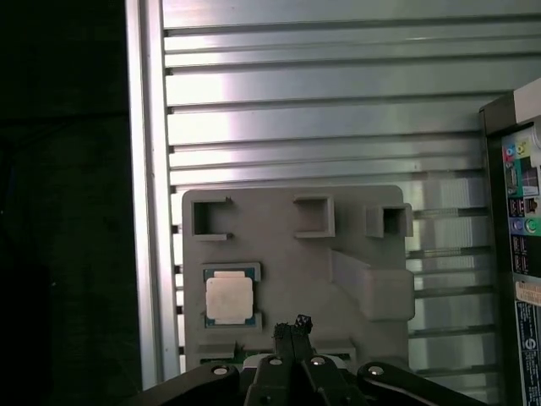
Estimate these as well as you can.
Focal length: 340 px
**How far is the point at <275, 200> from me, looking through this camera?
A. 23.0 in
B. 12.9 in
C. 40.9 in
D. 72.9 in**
B

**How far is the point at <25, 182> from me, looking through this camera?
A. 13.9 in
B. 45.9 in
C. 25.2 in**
B

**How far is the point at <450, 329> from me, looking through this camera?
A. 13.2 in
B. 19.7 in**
A

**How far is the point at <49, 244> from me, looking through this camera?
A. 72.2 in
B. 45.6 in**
B

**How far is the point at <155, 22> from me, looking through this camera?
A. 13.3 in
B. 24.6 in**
A

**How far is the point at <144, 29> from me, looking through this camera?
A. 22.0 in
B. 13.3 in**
B

